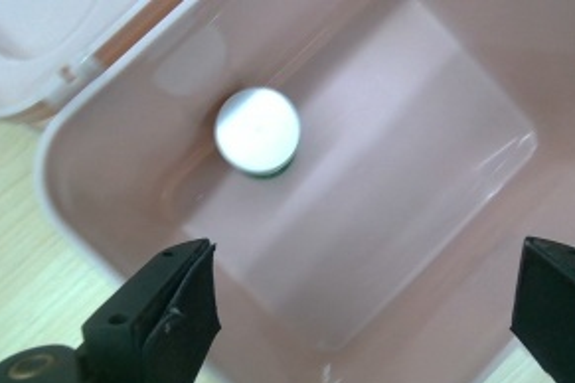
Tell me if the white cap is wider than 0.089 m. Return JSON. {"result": false}
